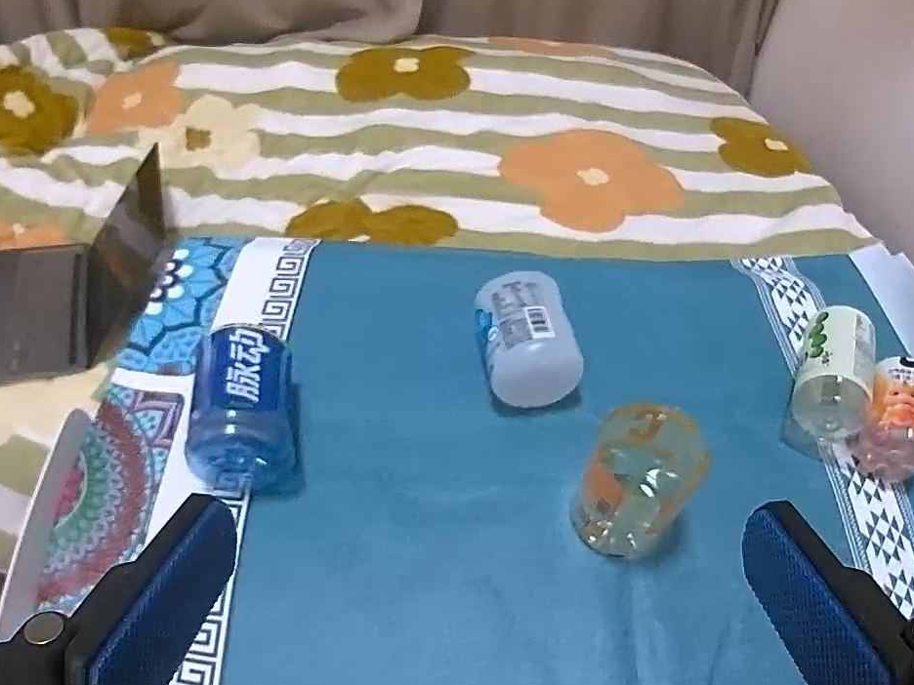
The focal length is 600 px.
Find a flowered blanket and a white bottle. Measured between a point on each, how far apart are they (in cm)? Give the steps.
Flowered blanket: pixel (543, 147), depth ~ 98.2 cm
White bottle: pixel (526, 342), depth ~ 36.9 cm
Offset across the image ~ 32.0 cm
Depth offset = 98.2 - 36.9 = 61.3 cm
Distance = sqrt(offset across the image**2 + depth offset**2) = sqrt(32.0**2 + 61.3**2) = 69.1 cm
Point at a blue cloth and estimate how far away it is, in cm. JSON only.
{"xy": [429, 627], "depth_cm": 30.0}
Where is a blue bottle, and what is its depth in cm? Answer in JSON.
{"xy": [239, 447], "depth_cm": 31.0}
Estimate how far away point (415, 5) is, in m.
1.184
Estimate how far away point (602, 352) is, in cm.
44.6
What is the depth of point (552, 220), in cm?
86.2
